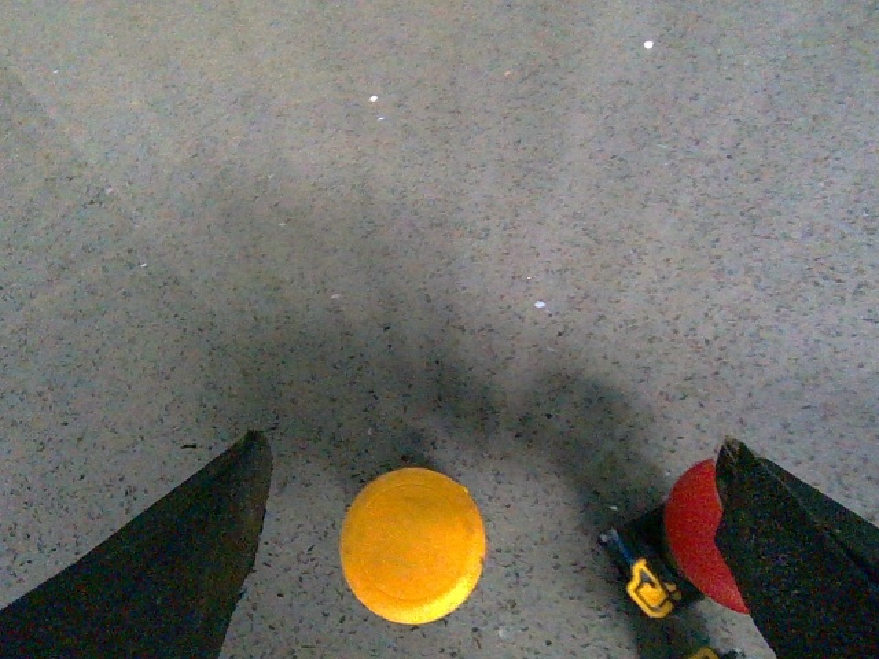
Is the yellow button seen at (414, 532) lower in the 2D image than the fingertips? Yes
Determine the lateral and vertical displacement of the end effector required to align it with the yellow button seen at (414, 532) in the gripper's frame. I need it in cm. Left 1.5 cm, down 4.2 cm
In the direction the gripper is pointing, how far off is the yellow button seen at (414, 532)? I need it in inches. 0.7 in
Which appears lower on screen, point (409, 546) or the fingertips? Point (409, 546)
